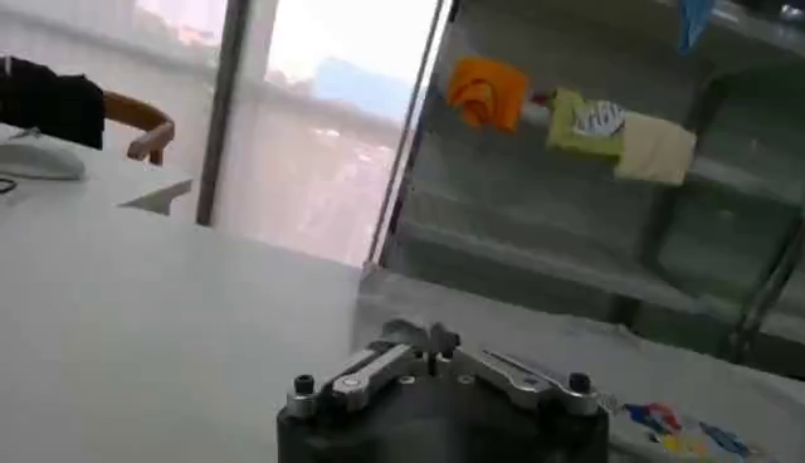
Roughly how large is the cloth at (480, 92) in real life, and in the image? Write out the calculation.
True size ≈ 17.5 cm
Endpoints: (451, 84), (521, 104)
Size in the image = √((521 - 451)² + (104 - 84)²) = 73 px
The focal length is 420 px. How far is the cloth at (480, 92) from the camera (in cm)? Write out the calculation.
Depth = focal length × true size / size in the image = 420 × 17.5 / 73 = 100.7 cm
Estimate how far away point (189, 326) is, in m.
0.322
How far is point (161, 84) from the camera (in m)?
1.569
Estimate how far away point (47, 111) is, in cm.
128.1
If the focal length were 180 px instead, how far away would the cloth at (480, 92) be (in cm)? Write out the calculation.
Depth = focal length × true size / size in the image = 180 × 17.5 / 73 = 43.2 cm
